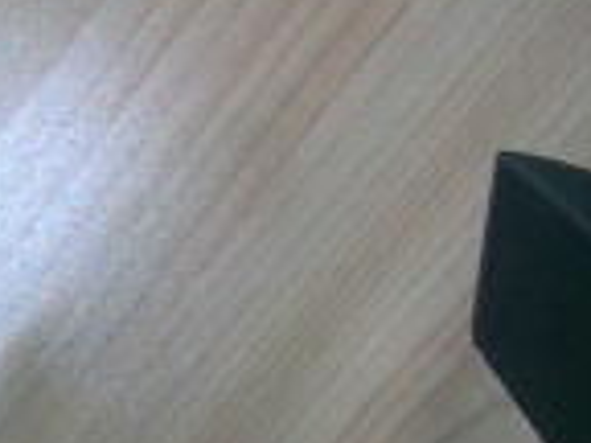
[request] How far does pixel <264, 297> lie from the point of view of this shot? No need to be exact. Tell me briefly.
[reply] About 6 inches from the camera.
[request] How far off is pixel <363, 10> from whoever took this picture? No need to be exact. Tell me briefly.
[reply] Roughly 7 inches from the viewpoint.
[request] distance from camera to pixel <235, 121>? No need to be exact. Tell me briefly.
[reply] 6 inches or so.
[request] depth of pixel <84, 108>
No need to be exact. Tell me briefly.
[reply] Depth: 6 inches.
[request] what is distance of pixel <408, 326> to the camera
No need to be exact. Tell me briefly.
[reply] 6 inches or so.
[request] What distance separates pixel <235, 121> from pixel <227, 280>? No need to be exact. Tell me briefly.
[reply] approx 1 inch
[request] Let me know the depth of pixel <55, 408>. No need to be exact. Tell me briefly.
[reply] I'd say 6 inches.
